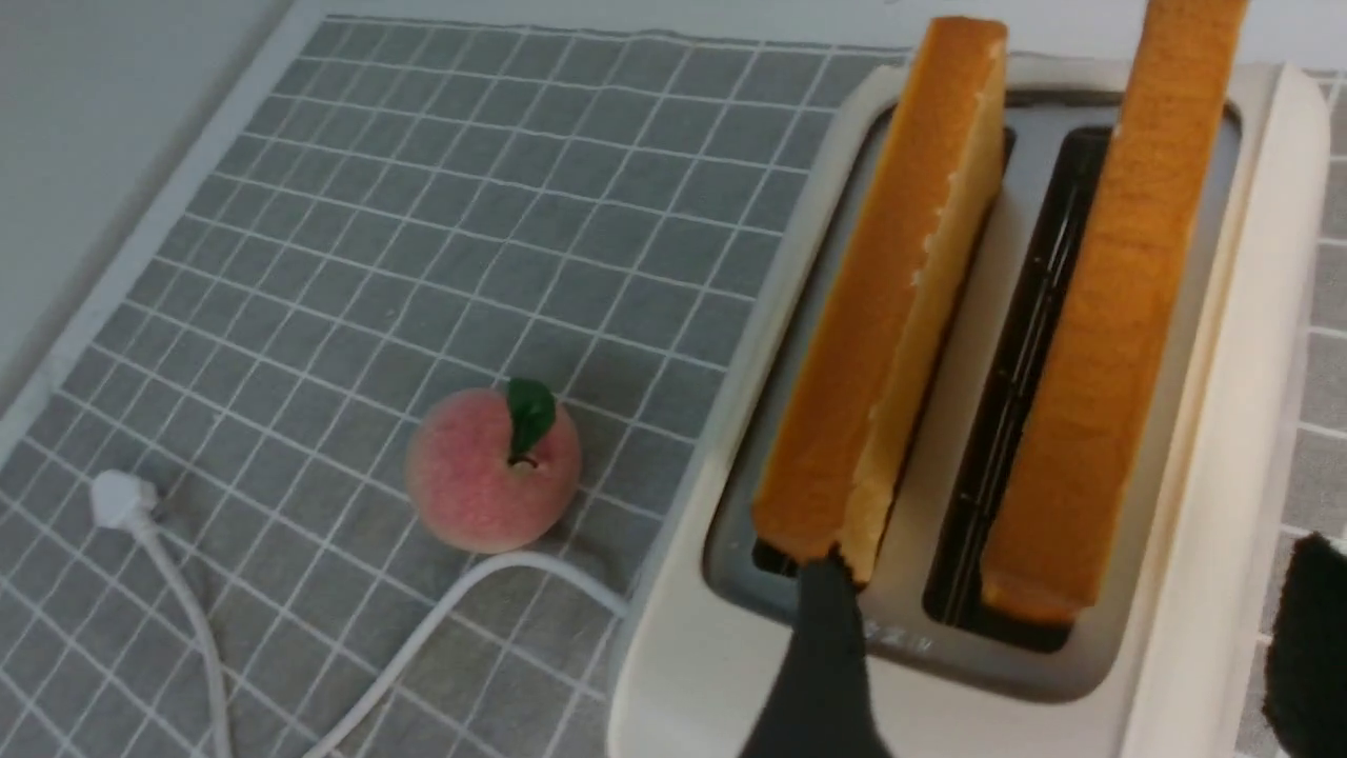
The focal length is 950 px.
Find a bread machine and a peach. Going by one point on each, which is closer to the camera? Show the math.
Bread machine: at (694, 674), depth ~ 21.7 cm
Peach: at (493, 467), depth ~ 42.2 cm
Depths: 21.7 < 42.2
Closer to the camera: bread machine
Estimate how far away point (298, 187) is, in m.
0.722
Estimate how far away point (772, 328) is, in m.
0.250
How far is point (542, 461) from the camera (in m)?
0.432
